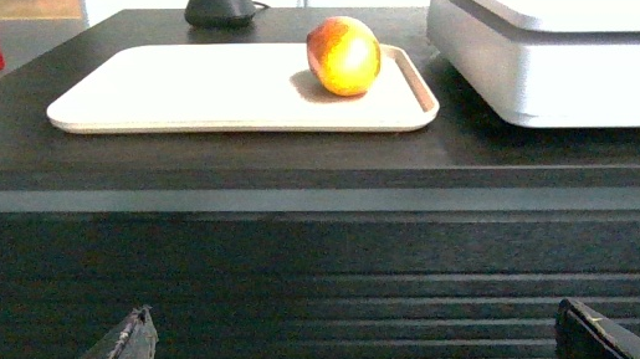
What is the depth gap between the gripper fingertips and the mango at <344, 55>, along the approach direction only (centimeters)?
33.6 cm

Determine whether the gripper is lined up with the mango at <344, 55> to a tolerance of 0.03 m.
No

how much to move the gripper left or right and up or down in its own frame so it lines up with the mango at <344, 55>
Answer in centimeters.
Right by 2.3 cm and down by 3.3 cm

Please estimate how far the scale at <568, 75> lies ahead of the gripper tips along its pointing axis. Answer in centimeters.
23.7 cm

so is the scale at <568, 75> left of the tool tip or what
No

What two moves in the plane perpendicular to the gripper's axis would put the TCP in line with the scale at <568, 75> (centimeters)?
Right by 15.8 cm and down by 2.1 cm

